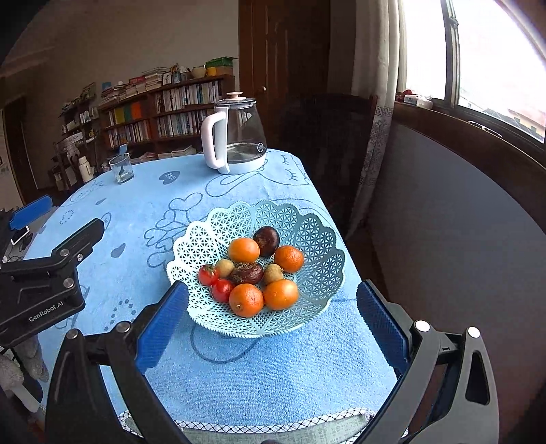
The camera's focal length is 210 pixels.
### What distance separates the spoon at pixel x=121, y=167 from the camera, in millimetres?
492 mm

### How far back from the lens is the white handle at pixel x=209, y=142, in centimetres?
42.1 cm

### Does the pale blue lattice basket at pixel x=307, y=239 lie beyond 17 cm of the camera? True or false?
true

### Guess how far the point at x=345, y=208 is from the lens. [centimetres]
122.1 cm

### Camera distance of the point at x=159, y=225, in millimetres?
359 mm

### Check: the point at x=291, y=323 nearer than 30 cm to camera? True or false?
true

